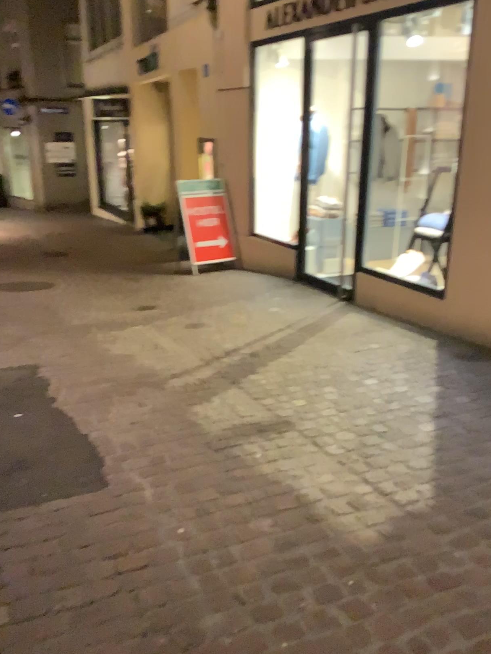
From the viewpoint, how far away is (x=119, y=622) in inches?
75.9

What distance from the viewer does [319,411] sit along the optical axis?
358 cm

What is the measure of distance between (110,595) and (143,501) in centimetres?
61

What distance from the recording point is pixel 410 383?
13.0 ft

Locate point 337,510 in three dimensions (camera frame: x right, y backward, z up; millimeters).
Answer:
(373, -2554, -744)

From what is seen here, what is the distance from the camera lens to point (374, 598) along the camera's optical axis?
2.02 metres

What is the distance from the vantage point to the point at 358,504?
260 centimetres

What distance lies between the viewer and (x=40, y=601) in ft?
6.64

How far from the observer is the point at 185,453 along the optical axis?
3085mm

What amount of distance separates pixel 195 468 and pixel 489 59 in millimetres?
3334

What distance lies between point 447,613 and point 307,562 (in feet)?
1.62

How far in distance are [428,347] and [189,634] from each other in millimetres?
3268

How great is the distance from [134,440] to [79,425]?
1.28 ft

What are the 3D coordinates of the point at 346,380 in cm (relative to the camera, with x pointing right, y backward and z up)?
(65, -405, -34)

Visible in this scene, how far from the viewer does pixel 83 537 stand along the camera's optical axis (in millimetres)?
2386

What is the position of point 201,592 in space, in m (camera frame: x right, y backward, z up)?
(-0.14, -2.06, -0.87)

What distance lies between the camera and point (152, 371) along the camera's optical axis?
4.30 m
